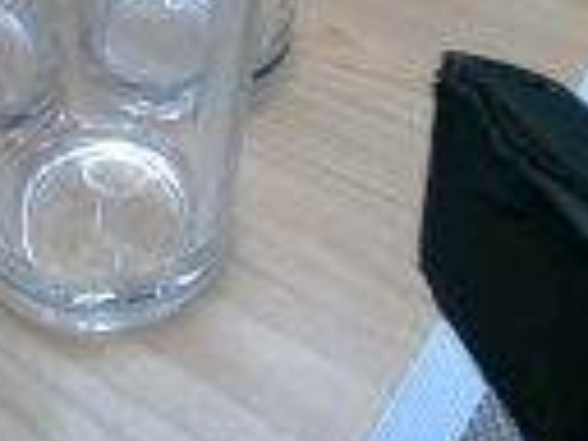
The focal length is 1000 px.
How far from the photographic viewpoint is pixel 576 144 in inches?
3.37

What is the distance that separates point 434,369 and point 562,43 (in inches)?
4.61

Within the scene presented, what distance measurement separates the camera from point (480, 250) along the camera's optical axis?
95 millimetres

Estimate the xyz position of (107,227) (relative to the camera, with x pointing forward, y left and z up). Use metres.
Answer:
(0.186, 0.035, -0.001)

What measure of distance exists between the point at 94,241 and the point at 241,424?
4.7 cm

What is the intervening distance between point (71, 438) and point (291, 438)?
43 millimetres

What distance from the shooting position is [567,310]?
8.1 cm

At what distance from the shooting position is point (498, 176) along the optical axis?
0.294ft

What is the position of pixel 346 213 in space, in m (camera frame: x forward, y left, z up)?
(0.241, -0.011, 0.002)

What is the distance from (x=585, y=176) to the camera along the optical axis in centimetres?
8.0

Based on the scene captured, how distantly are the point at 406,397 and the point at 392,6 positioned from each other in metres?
0.126

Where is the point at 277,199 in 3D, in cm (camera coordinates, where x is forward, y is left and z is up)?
(24.2, 0.5, 0.5)

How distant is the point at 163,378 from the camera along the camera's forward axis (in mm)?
207

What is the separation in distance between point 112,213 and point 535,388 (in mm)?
110

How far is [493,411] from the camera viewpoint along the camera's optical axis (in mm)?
212

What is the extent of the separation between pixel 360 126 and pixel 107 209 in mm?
96

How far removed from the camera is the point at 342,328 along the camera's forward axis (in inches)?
8.69

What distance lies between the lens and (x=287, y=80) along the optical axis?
0.269 metres
